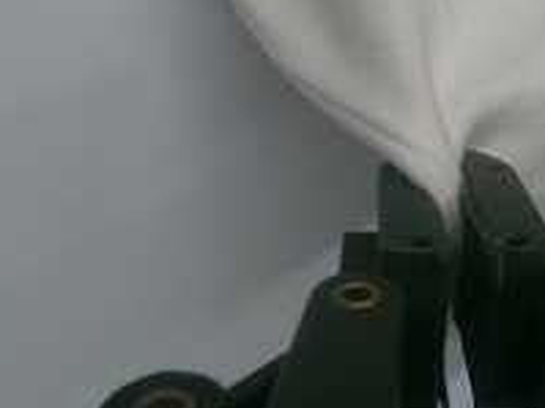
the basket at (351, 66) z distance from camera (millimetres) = not found
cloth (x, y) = (453, 198)
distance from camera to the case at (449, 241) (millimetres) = case not visible
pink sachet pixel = not in this picture
